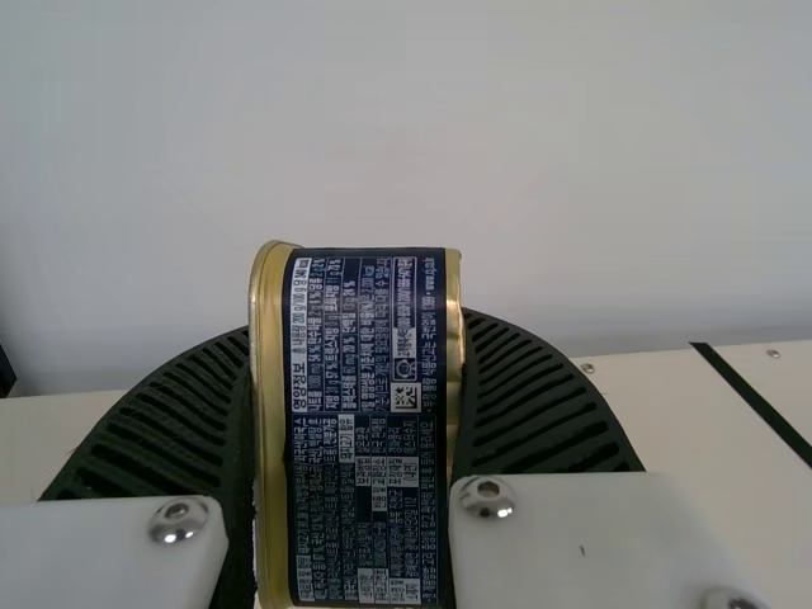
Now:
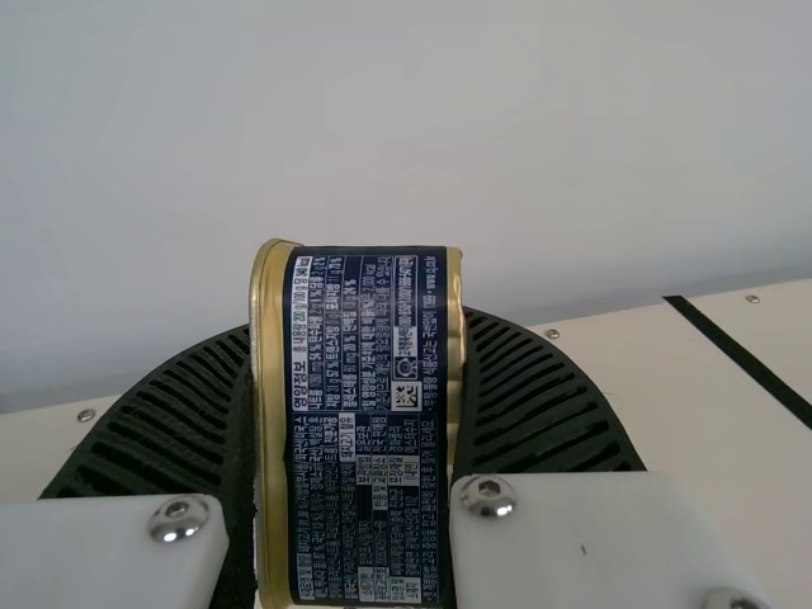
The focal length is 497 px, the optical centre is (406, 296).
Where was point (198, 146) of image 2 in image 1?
[286, 158]
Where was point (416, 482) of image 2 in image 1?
moved
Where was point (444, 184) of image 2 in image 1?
[504, 216]
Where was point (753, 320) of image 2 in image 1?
[771, 373]
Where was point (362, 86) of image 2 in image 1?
[447, 120]
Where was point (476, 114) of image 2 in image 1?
[545, 156]
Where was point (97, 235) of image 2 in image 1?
[173, 231]
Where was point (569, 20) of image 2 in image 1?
[644, 81]
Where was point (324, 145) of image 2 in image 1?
[402, 169]
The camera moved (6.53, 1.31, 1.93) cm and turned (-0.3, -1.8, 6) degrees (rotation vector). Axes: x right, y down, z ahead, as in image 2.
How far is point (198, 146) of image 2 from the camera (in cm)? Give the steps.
Same point in image 1: (286, 158)
Lens distortion: small
Without the rotation = (286, 158) rotated by (0.3, 1.8, -6) degrees = (288, 169)
Shift in x = 288 - 198 = 90 px
Pixels from centre = 288 - 406 = -118 px
Depth = (focal length * move right - pixels from centre * move ahead) / shift = (497 * 6.53 - (-118) * 1.93) / 90 = (3245.41 - (-227.74)) / 90 = 3473.15 / 90 = 38.6 cm
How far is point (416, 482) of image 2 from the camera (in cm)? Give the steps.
Same point in image 1: it moved, so can't triangulate
Depth ≈ 10.5 cm
